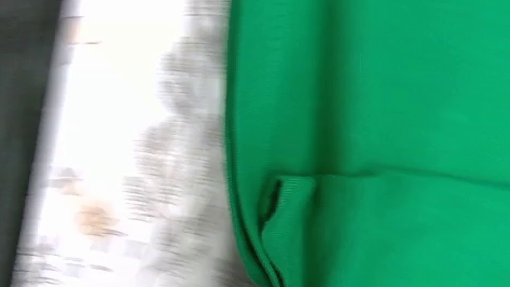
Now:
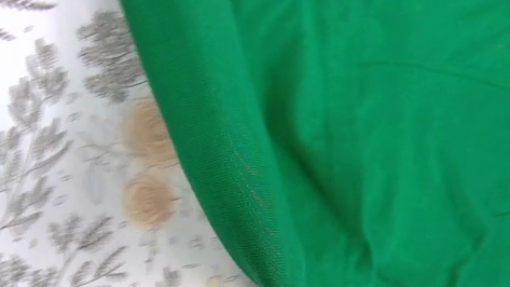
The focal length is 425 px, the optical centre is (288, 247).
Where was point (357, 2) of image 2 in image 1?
out of view
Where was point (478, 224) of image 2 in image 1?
out of view
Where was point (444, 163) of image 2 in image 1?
out of view
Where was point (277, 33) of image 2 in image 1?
out of view
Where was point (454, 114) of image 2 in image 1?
out of view
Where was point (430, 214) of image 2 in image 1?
out of view
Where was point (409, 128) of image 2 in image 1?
out of view
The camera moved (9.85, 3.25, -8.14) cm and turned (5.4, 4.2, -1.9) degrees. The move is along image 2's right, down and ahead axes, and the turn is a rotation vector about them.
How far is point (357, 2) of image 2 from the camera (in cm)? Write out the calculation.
Match in image 1: out of view, so can't triangulate
Depth ≈ 26.0 cm
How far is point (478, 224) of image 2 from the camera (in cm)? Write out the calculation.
Match in image 1: out of view, so can't triangulate
Depth ≈ 29.4 cm
